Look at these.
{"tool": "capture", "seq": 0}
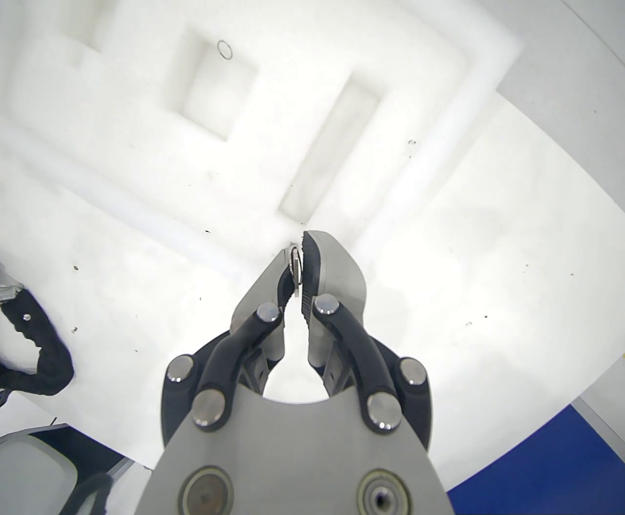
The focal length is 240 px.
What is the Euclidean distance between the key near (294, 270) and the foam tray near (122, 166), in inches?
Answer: 6.1 in
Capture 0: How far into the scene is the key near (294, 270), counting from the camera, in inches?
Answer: 4.6 in
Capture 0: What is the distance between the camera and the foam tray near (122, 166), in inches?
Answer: 6.5 in
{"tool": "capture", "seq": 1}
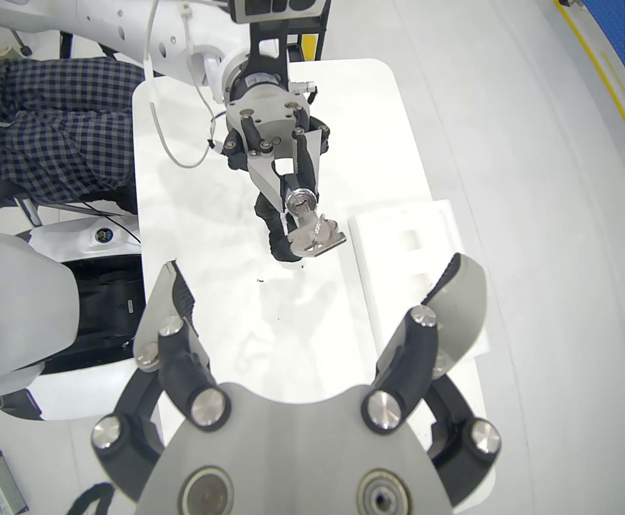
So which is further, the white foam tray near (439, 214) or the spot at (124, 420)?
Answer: the white foam tray near (439, 214)
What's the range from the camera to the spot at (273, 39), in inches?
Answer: 8.1 in
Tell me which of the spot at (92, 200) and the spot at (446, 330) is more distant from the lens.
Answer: the spot at (92, 200)
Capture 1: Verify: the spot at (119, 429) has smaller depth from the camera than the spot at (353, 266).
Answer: yes
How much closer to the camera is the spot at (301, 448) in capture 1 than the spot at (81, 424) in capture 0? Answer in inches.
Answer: 10.2 in
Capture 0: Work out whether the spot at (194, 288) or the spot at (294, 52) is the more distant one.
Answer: the spot at (194, 288)
